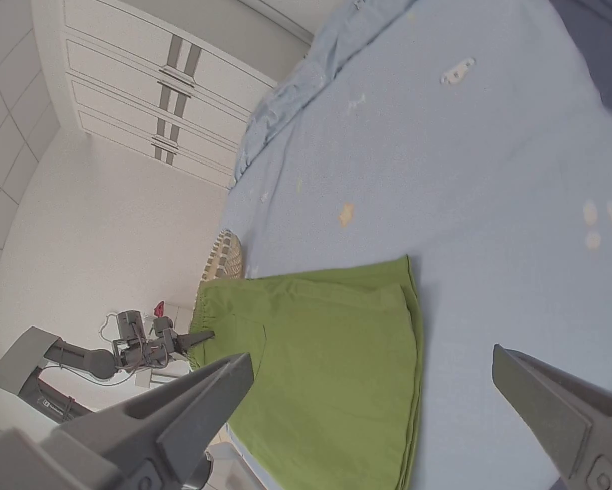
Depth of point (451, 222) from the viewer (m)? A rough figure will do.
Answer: 0.20 m.
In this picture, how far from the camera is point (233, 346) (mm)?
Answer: 512 mm.
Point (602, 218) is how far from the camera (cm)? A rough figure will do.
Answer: 9 cm.
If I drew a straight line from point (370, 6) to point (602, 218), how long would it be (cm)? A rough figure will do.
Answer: 67 cm.
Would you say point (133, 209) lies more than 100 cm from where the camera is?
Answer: Yes.
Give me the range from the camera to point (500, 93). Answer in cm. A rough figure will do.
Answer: 18 cm.
